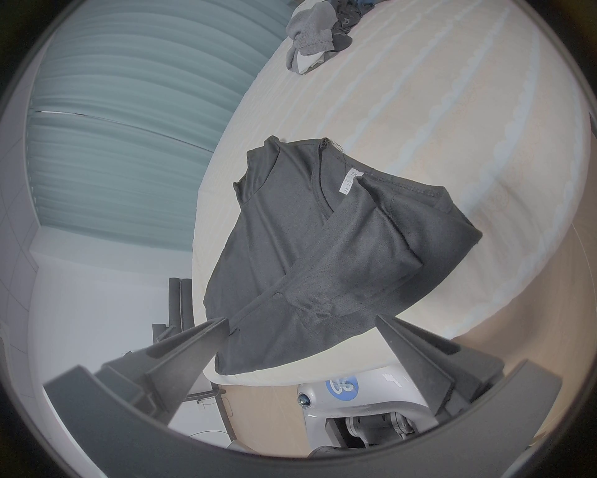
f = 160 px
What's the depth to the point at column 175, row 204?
around 160.0 cm
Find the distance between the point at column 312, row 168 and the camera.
around 22.6 cm
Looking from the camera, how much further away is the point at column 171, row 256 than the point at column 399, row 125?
around 188.0 cm
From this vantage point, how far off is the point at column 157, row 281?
around 169.3 cm
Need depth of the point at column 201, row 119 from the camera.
around 107.2 cm
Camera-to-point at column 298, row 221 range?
around 23.0 cm
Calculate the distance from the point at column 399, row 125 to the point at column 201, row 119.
around 162.4 cm
